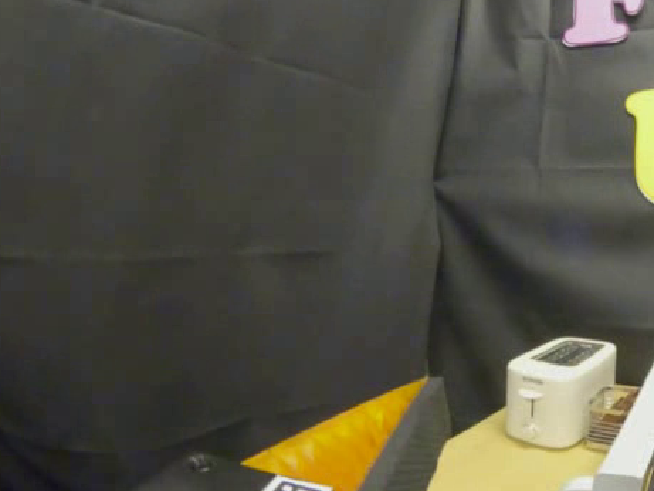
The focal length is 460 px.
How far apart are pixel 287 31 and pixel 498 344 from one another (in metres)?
0.995

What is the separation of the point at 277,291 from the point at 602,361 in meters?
0.623

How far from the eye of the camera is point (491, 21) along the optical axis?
1132 mm

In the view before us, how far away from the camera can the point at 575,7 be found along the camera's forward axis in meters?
0.954

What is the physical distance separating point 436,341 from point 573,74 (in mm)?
912

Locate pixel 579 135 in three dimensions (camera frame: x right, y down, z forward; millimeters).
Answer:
(592, -298, 924)

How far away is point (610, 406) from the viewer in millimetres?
607

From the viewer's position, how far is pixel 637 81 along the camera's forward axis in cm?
81.6

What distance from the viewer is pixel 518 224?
3.397 feet

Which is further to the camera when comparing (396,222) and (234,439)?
(396,222)

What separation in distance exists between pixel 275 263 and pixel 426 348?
0.498 metres

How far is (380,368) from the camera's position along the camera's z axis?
41.82 inches

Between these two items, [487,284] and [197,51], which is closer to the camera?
[197,51]

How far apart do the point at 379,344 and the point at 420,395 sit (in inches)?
37.09

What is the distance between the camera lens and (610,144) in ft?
2.834

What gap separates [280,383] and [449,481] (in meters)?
0.410

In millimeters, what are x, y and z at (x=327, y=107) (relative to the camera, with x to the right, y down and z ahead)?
(-14, -336, 970)

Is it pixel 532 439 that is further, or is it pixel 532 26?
pixel 532 26

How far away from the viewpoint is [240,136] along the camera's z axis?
862 mm

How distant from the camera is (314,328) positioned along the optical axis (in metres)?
0.963

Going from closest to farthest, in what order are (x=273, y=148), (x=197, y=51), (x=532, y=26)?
(x=197, y=51) < (x=273, y=148) < (x=532, y=26)

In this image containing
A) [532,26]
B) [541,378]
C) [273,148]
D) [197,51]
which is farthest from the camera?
[532,26]

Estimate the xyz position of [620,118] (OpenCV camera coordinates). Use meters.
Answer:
(0.666, -0.335, 0.846)
